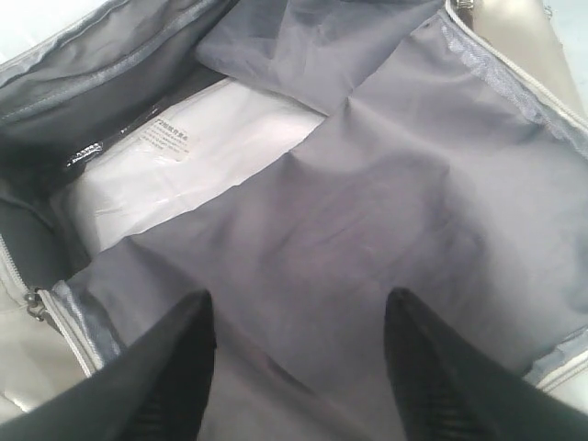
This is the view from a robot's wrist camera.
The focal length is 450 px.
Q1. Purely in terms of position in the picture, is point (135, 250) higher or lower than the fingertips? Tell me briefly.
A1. In the picture, point (135, 250) appears higher than the fingertips.

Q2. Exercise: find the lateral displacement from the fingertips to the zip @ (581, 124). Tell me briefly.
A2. Best guess: 14.3 centimeters to the right.

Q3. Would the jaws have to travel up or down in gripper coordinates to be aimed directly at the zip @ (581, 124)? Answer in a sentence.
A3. Go up.

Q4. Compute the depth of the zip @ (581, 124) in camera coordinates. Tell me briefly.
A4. Depth: 23.0 centimeters.

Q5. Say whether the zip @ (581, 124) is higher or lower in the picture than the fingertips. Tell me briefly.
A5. In the picture, the zip @ (581, 124) appears higher than the fingertips.

